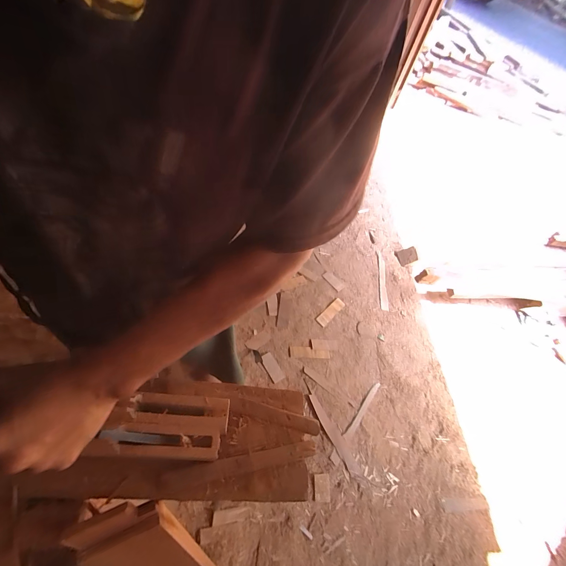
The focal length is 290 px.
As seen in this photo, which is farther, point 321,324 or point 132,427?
point 321,324

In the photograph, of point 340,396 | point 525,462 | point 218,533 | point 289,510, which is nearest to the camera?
point 218,533

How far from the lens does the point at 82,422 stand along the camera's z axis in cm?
26.4

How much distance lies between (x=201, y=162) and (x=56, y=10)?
0.095 metres

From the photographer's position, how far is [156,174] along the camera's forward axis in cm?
18.6

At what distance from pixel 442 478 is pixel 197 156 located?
1349 mm

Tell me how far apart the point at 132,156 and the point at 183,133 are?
0.033m

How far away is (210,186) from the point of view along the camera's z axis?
0.213 metres

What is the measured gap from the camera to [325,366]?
4.286ft

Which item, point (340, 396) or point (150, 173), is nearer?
point (150, 173)

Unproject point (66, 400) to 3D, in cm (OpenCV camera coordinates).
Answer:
(-18.8, 10.2, 25.3)

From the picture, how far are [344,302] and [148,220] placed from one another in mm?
1388

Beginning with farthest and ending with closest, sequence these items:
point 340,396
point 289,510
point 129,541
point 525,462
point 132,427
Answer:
point 525,462
point 340,396
point 289,510
point 129,541
point 132,427

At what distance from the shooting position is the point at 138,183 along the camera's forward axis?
0.620ft

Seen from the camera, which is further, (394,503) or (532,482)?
(532,482)

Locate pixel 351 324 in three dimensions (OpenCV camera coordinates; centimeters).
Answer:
(34.8, 20.9, 147.2)

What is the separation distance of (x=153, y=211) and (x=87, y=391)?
0.596 ft

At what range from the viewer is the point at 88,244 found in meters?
0.221

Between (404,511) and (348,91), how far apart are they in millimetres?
1278

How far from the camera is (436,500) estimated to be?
1021 mm

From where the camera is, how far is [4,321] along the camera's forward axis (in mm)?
1133

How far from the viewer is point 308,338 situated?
1.372 meters

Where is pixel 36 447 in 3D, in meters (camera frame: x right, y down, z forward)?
(-0.198, 0.132, 0.232)
